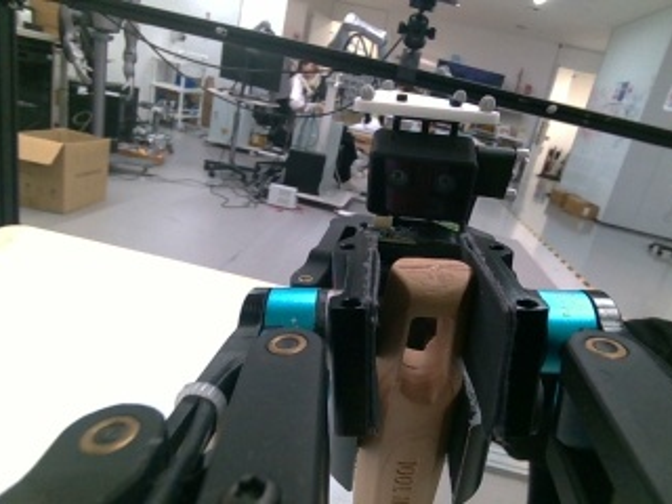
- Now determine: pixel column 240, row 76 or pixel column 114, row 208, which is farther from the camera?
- The more distant is pixel column 240, row 76.
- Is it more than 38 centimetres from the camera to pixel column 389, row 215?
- No.
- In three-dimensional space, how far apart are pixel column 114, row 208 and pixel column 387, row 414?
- About 284 centimetres, straight-line.
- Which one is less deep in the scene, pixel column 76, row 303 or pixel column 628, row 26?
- The closer one is pixel column 76, row 303.
